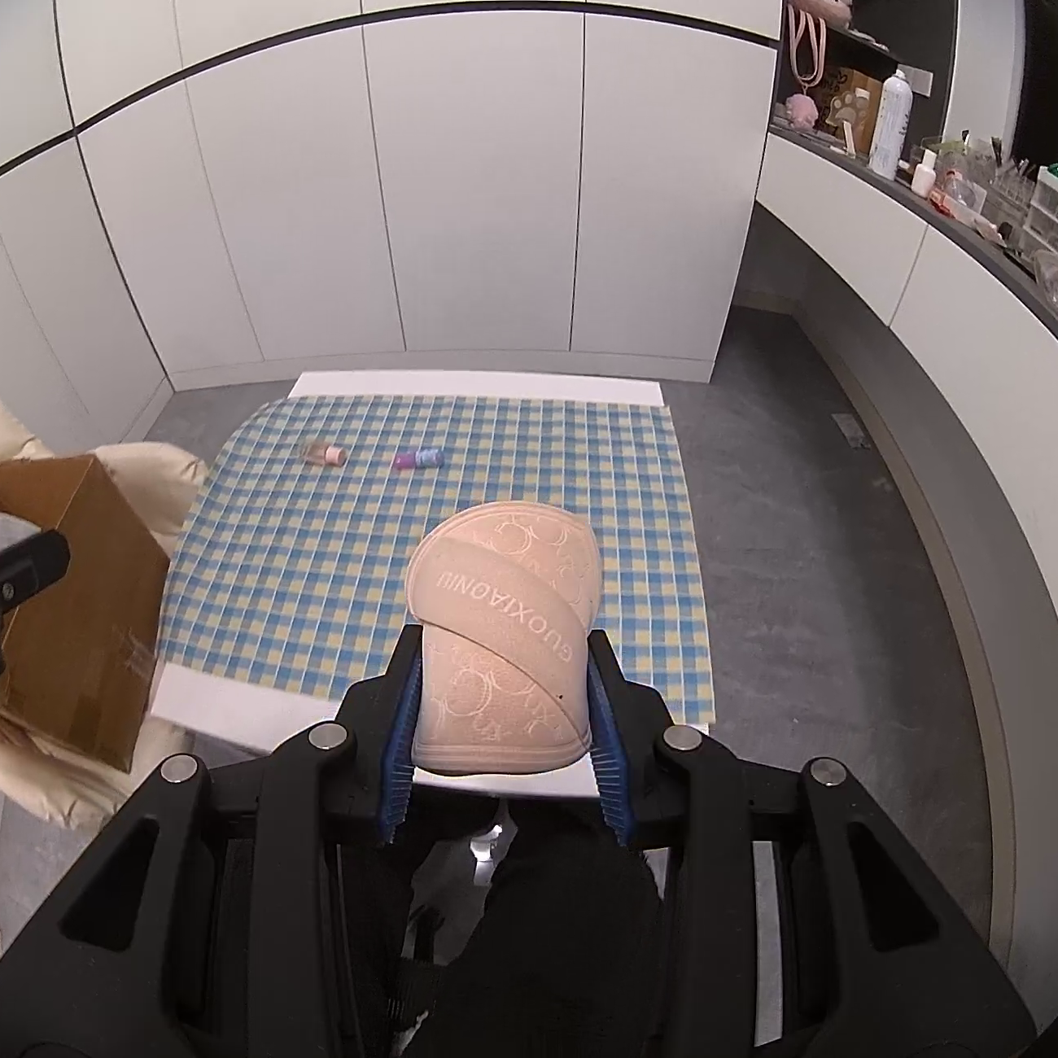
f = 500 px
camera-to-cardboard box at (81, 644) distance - 353 mm.
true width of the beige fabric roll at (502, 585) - 34 mm.
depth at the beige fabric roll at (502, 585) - 104 mm.
